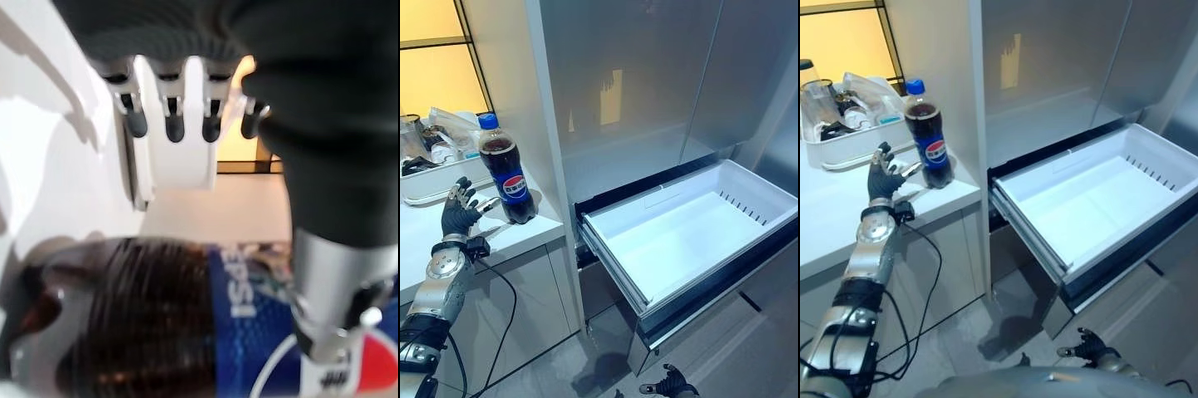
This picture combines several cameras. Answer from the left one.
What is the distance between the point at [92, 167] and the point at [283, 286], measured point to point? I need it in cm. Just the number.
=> 14.8
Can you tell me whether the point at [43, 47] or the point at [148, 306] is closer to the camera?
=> point at [148, 306]
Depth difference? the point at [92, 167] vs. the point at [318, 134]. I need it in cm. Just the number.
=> 13.4
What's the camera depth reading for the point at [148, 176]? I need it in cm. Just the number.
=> 28.6
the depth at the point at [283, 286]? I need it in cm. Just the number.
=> 9.9
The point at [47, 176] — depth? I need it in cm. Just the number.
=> 12.2
